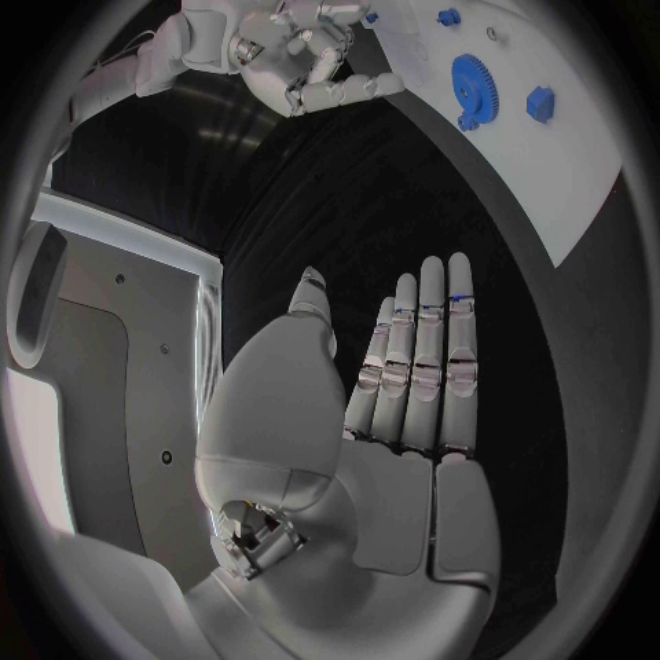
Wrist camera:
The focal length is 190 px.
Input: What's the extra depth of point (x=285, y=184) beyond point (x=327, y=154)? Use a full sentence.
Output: Taking point (x=327, y=154) as the reference, point (x=285, y=184) is farther away by 0.199 metres.
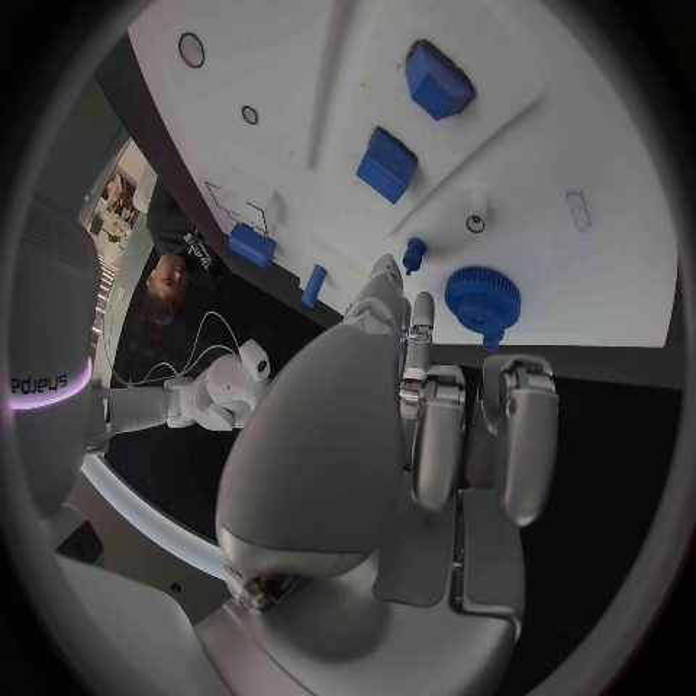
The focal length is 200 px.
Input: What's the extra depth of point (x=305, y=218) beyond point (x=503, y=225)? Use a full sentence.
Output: Taking point (x=503, y=225) as the reference, point (x=305, y=218) is farther away by 0.082 metres.
